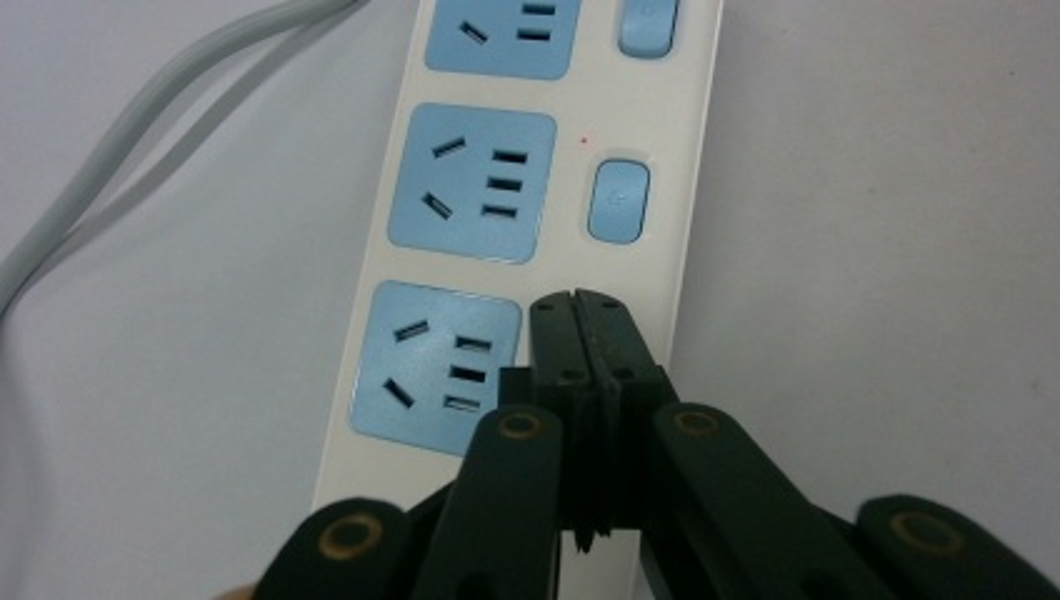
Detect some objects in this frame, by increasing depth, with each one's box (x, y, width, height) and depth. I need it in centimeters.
- white power strip: [315, 0, 407, 600], 11.9 cm
- gray power cable: [0, 0, 358, 318], 16.5 cm

